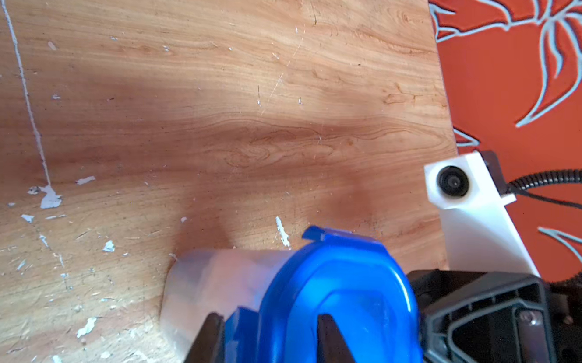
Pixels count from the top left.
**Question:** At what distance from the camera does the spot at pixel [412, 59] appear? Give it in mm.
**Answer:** I'd say 446 mm.

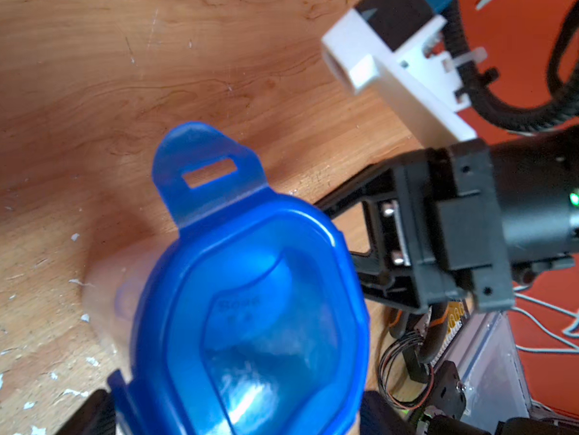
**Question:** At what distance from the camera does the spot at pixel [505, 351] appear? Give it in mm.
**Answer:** I'd say 601 mm.

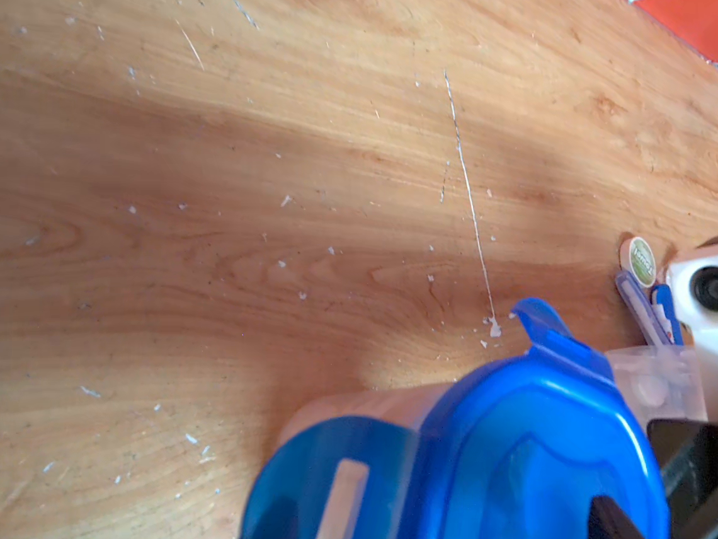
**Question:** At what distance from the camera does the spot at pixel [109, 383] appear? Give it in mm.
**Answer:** I'd say 188 mm.

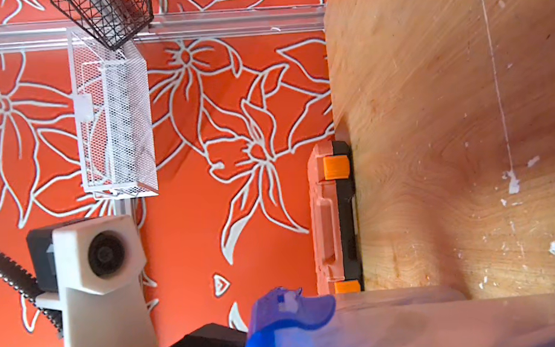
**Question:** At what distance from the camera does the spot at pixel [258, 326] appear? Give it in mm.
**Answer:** I'd say 117 mm.

